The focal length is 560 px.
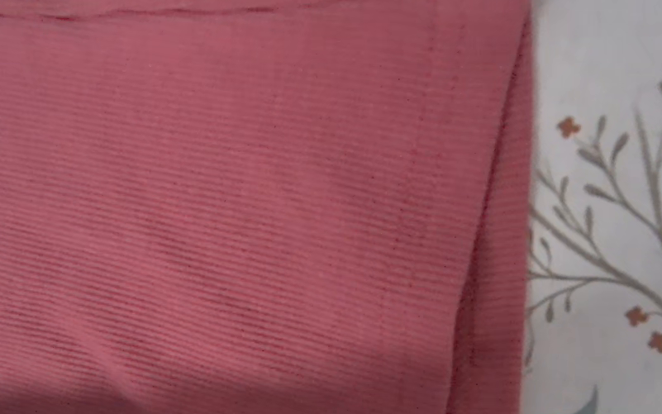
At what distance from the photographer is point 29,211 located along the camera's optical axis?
0.484 ft

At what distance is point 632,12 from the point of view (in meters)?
0.116

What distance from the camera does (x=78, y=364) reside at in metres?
0.141

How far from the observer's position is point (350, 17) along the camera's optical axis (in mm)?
131

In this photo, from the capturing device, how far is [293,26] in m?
0.134

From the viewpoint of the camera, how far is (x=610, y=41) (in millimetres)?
117

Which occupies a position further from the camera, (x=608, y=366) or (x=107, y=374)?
(x=107, y=374)

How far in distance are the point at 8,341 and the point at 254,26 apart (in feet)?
0.324

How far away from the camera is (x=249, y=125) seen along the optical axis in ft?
0.440

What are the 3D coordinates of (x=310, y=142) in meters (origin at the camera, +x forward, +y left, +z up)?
(0.130, 0.004, 0.013)

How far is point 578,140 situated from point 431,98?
3.2 centimetres

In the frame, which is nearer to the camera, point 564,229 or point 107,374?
point 564,229

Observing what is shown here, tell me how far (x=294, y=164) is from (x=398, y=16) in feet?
0.122

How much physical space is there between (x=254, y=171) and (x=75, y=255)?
5.1 centimetres

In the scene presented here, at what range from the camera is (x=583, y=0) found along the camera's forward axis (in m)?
0.119

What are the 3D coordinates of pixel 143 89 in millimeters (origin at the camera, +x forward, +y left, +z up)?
(142, 45, 25)

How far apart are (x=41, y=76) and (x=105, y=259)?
46 millimetres

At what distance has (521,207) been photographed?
120 millimetres

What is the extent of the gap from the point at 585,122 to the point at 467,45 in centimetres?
2.9

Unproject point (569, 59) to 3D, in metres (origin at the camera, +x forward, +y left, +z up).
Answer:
(0.119, -0.050, 0.028)
